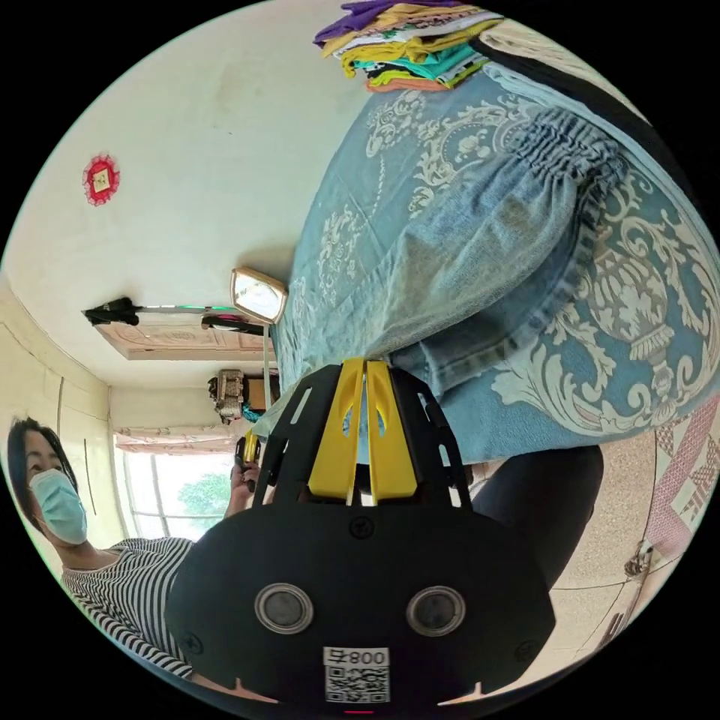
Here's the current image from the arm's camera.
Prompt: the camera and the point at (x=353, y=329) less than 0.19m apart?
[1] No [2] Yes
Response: [1]

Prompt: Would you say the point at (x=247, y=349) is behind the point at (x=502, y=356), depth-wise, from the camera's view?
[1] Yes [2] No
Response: [1]

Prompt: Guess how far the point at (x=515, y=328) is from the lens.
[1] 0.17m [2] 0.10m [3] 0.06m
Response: [1]

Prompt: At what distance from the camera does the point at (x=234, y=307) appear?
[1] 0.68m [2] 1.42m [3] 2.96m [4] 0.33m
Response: [2]

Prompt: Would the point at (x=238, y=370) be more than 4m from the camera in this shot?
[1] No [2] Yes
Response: [1]

